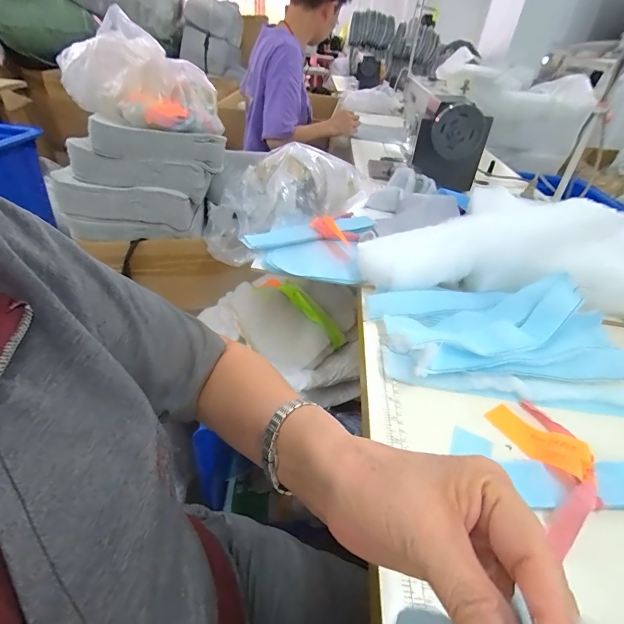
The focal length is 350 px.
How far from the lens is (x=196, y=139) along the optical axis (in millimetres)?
729

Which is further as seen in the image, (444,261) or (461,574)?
(444,261)

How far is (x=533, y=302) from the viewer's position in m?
0.500

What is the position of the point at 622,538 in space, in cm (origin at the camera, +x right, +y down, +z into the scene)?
(25.8, 18.8, 29.2)

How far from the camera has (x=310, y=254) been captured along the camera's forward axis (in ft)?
2.027

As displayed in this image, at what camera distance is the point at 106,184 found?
0.699 meters

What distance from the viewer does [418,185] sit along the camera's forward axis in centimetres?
79.9

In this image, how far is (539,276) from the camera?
0.522 metres

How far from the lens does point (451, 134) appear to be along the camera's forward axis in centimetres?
80.7

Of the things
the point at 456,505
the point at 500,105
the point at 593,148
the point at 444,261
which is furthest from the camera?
the point at 593,148

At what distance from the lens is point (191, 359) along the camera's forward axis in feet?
0.926

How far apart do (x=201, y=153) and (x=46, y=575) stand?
74.7 cm

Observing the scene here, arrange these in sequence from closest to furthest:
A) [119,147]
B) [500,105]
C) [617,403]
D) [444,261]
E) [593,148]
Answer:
[617,403] < [444,261] < [119,147] < [500,105] < [593,148]

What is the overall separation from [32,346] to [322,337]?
1.799 ft

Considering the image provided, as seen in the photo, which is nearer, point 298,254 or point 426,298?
point 426,298

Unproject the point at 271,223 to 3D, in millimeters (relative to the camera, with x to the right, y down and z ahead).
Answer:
(-79, -173, 683)

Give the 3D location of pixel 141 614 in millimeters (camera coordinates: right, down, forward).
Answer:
(-86, 153, 177)

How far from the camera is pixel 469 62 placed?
1635 mm

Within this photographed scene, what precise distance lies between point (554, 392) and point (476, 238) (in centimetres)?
24.4

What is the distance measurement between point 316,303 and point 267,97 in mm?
790

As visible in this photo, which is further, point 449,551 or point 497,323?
point 497,323

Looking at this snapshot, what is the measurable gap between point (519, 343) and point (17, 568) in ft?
1.639

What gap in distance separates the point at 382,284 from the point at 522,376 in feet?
0.726
